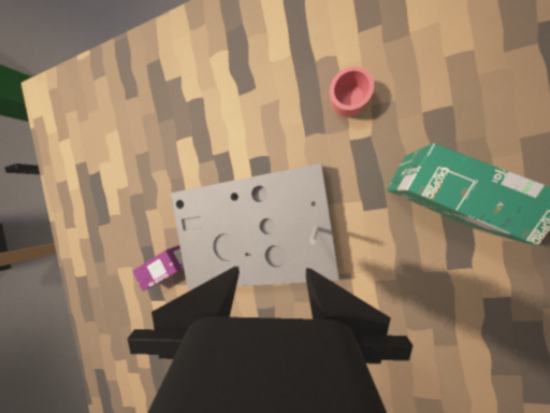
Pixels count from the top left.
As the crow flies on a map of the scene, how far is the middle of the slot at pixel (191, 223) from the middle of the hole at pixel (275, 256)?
Approximately 0.125 m.

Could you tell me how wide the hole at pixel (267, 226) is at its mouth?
Approximately 0.020 m.

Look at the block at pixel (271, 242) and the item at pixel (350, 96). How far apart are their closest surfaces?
Approximately 0.061 m.

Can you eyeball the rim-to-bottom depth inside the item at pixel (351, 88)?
Approximately 0.026 m.

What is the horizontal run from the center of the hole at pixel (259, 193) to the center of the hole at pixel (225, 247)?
Approximately 0.085 m.

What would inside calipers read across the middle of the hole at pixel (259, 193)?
Approximately 0.021 m.

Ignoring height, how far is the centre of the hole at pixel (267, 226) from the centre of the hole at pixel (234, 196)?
Approximately 0.057 m.

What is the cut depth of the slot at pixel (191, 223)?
Approximately 0.004 m.

